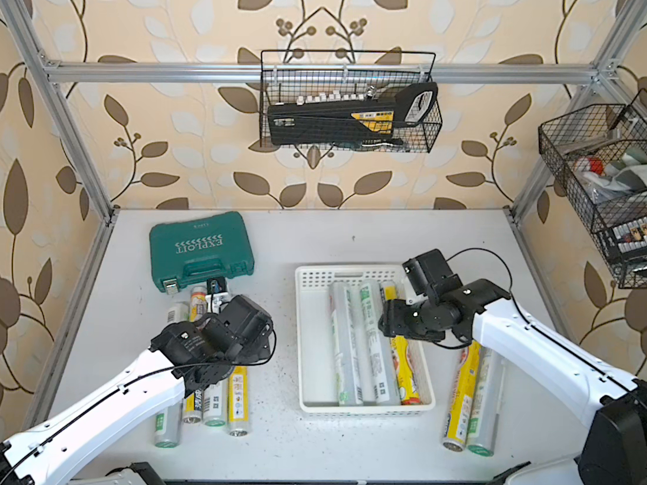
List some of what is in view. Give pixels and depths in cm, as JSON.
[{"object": "black yellow tool in basket", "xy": [376, 117], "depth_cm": 82.9}, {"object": "green plastic tool case", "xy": [174, 247], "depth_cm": 108.4}]
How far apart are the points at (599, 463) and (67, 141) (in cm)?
115.4
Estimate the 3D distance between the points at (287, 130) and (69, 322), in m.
0.706
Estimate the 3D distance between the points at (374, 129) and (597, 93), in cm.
50.3
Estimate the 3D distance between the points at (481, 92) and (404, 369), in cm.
64.3
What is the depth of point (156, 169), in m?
1.149
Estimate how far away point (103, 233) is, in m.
1.248
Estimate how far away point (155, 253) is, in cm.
107.2
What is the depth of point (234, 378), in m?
0.883
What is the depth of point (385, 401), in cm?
85.0
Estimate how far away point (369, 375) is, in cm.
90.9
